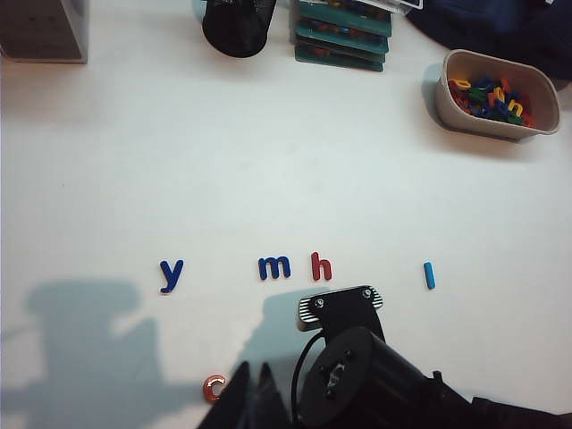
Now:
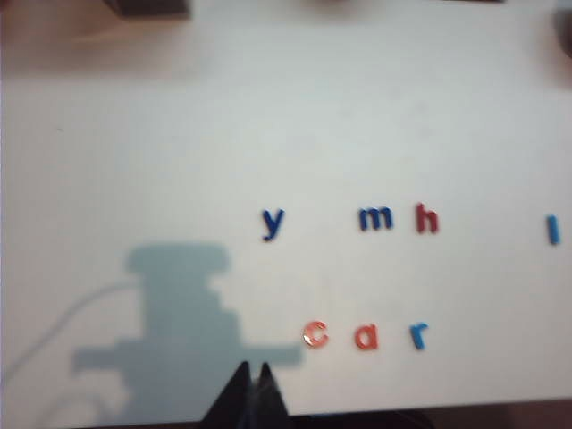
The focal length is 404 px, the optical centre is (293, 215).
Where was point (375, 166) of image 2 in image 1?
[274, 217]
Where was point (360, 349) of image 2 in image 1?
hidden
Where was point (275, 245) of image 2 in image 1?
[174, 296]
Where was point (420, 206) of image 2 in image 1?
[316, 255]
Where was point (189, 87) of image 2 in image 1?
[87, 134]
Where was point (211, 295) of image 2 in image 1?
[101, 353]
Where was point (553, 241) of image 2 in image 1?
[429, 285]
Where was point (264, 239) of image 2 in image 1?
[162, 290]
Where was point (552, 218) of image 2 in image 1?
[428, 264]
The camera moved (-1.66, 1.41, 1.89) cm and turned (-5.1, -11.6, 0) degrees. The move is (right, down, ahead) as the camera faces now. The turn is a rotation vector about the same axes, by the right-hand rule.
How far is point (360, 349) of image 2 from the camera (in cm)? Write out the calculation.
In image 1: hidden, so can't triangulate
Depth by eye: about 39.1 cm
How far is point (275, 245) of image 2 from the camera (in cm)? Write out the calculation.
In image 1: (174, 296)
Lens distortion: small
Corrected for the turn = (174, 296) rotated by (5.1, 11.6, 0) degrees = (260, 257)
Disparity in x = 260 - 275 = -15 px
Pixels from centre = 260 - 293 = -33 px
Depth = (focal length * move right - pixels from centre * move ahead) / disparity = (404 * (-1.66) - (-33) * 1.89) / (-15) = (-670.64 - (-62.37)) / (-15) = -608.27 / (-15) = 40.6 cm
